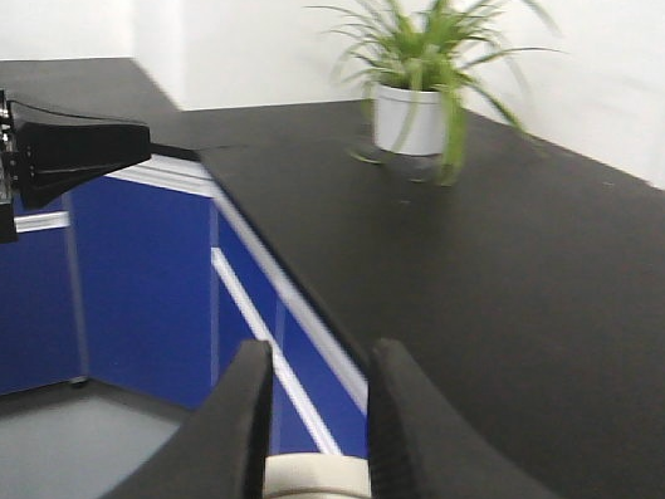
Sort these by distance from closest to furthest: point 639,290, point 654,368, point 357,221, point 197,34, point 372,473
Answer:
point 372,473 < point 654,368 < point 639,290 < point 357,221 < point 197,34

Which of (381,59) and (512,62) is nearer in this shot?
(381,59)

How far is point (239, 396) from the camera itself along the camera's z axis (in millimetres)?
93

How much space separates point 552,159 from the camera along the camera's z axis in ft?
4.110

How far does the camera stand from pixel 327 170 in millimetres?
1115

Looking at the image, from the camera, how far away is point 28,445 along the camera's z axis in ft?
4.910

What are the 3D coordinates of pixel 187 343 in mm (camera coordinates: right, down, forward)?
(-333, 217, 1430)

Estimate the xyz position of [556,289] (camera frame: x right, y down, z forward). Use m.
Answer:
(0.276, 0.050, 0.778)

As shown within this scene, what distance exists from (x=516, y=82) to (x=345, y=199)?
0.659 metres

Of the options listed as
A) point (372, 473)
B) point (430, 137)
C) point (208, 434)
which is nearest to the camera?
point (208, 434)

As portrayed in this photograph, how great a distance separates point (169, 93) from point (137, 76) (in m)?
0.238

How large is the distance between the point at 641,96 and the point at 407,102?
1.392 feet

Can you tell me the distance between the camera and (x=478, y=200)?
40.49 inches

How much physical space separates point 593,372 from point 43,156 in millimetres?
545

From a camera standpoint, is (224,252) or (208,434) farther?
(224,252)

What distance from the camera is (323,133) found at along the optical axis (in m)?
1.318

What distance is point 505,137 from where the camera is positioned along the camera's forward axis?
1.372 meters

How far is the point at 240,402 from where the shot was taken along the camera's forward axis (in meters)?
0.091

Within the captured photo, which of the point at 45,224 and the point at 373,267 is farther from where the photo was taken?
the point at 45,224

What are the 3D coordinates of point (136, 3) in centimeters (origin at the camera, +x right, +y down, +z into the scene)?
(-57.8, -72.7, 180.8)

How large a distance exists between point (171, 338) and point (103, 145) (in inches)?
45.94

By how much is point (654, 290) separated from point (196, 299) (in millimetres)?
901

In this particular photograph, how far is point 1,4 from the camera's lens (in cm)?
177.6
